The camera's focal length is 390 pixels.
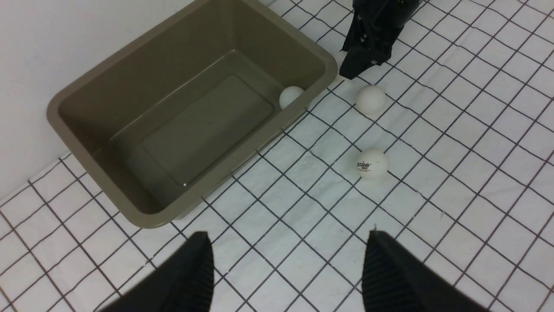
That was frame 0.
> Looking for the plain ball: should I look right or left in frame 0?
right
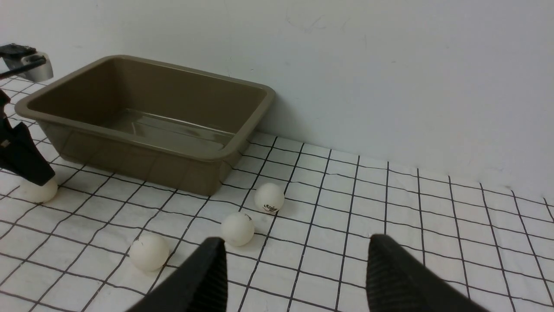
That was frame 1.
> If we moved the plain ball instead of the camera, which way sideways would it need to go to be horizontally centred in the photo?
right
